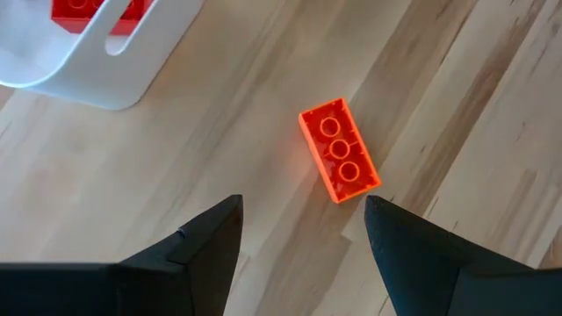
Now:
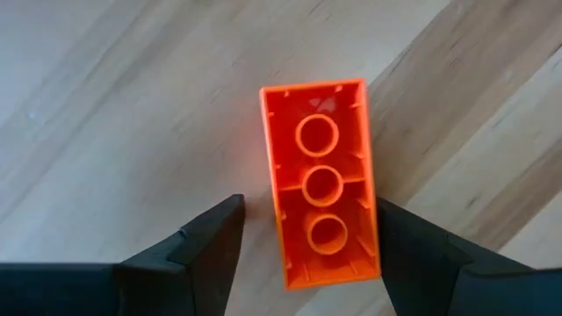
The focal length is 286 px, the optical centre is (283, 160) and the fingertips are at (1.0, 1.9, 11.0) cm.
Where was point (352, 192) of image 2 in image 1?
[355, 150]
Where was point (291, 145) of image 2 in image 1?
[319, 134]
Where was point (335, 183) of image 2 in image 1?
[345, 147]
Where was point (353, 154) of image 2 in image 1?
[350, 131]
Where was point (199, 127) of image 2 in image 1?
[271, 141]
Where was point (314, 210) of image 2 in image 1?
[338, 161]
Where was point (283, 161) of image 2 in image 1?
[318, 143]
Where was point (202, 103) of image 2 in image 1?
[270, 128]
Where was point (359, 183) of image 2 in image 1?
[357, 145]
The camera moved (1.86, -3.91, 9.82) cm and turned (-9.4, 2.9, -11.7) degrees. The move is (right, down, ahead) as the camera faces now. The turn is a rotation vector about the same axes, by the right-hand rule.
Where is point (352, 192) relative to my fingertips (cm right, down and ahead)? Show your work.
Match in image 1: (355, 150)
Lens distortion: small
Without the rotation = (355, 150) rotated by (9.4, -2.9, 11.7) degrees = (346, 117)
Shift in y = 117 - 192 = -75 px
Pixels from centre = 117 - 160 = -43 px
Depth = (focal length * move down - pixels from centre * move ahead) / shift = (286 * (-3.91) - (-43) * 9.82) / (-75) = (-1118.26 - (-422.26)) / (-75) = -696 / (-75) = 9.3 cm
Right of the camera = (x - centre x) * depth / focal length = (352 - 283) * 9.3 / 286 = 2.2 cm
Down from the camera = (y - centre y) * depth / focal length = (192 - 160) * 9.3 / 286 = 1.0 cm
Offset = (right, down, depth) - fingertips = (2.2, 1.0, 9.3) - (1.0, 1.9, 11.0) = (1.2, -0.9, -1.7) cm
Between the fingers? maybe
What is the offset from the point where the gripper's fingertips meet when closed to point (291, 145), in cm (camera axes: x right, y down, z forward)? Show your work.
Match in image 1: (319, 134)
Lens distortion: small
Without the rotation = (319, 134) rotated by (9.4, -2.9, 11.7) degrees = (315, 93)
Shift in y = 93 - 145 = -52 px
Pixels from centre = 93 - 160 = -67 px
Depth = (focal length * move down - pixels from centre * move ahead) / shift = (286 * (-3.91) - (-67) * 9.82) / (-52) = (-1118.26 - (-657.94)) / (-52) = -460.32 / (-52) = 8.9 cm
Right of the camera = (x - centre x) * depth / focal length = (291 - 283) * 8.9 / 286 = 0.2 cm
Down from the camera = (y - centre y) * depth / focal length = (145 - 160) * 8.9 / 286 = -0.5 cm
Offset = (right, down, depth) - fingertips = (0.2, -0.5, 8.9) - (1.0, 1.9, 11.0) = (-0.8, -2.4, -2.1) cm
Between the fingers? no
